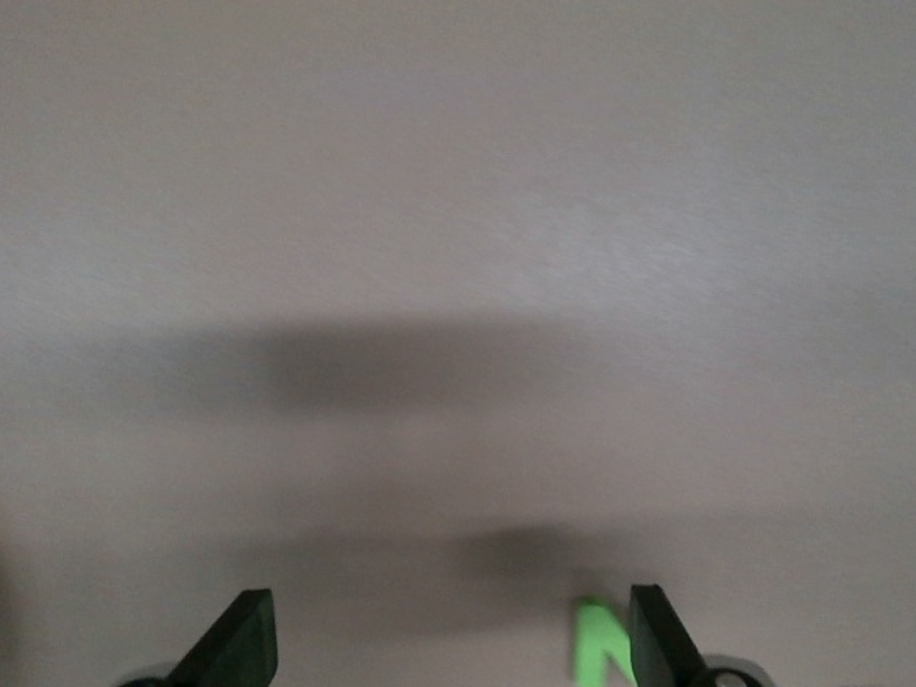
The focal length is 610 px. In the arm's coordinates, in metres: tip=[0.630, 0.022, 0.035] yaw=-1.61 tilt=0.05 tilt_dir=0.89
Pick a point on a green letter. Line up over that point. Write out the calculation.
Green letter: at (603, 639)
Spot straight below the gripper: (464, 543)
Gap right in the picture ≈ 0.046 m
Gap up in the picture ≈ -0.031 m
Picture right, in the arm's axes = (cos(yaw), sin(yaw)) = (cos(-1.61), sin(-1.61)) = (-0.039, -0.999)
Picture up, in the arm's axes = (-sin(yaw), cos(yaw)) = (0.999, -0.039)
Move = gap right × picture right + gap up × picture up = 0.046 × (-0.039, -0.999) + (-0.031) × (0.999, -0.039) = (-0.033, -0.045) m
Goal = tip + move = (0.630, 0.022) + (-0.033, -0.045) = (0.597, -0.023) m
Distance to move = √((-0.033)² + (-0.045)²) = 0.056 m
Lined up already (within 0.02 m)? 0.056 ≥ 0.02, so no
